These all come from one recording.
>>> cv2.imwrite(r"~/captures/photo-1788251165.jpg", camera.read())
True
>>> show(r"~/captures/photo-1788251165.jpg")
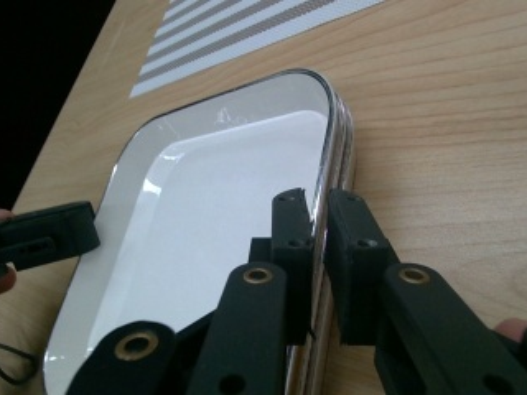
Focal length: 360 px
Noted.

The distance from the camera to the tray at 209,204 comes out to 0.186m.
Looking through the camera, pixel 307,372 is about 0.086m away.
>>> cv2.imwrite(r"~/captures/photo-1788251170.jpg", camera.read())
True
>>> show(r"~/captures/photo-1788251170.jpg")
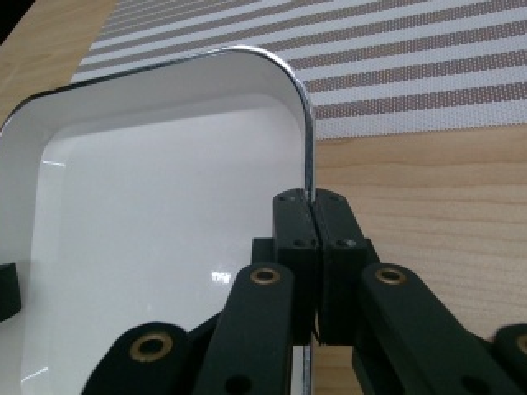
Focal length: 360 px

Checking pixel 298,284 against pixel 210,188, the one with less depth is pixel 298,284.
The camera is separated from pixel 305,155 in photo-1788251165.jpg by 0.152m.
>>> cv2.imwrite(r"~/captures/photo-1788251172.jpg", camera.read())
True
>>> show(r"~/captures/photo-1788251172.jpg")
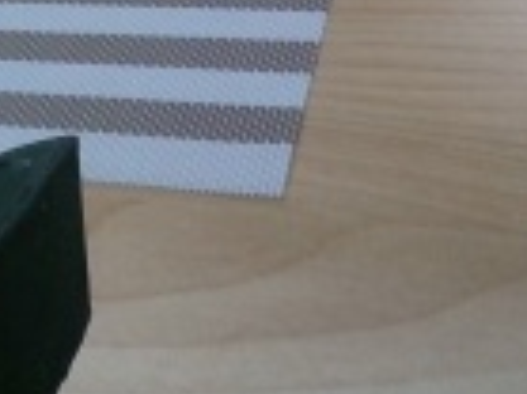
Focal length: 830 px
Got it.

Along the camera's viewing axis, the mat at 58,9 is 0.239m out.
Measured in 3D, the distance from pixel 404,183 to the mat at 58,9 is 0.118m.
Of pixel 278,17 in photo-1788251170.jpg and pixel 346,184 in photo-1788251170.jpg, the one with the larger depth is pixel 278,17 in photo-1788251170.jpg.
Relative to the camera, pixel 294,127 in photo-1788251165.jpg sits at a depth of 0.165m.
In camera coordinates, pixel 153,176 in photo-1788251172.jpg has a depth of 0.198m.
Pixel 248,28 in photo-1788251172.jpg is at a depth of 0.220m.
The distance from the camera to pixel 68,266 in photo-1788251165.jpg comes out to 0.283m.
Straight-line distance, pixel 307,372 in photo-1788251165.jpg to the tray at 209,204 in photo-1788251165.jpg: 0.113m.
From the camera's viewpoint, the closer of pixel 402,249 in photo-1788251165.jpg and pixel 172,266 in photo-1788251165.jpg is pixel 402,249 in photo-1788251165.jpg.
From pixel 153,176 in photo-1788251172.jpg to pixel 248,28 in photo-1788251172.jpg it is 0.051m.
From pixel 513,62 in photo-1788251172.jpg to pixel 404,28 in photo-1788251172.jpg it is 0.030m.
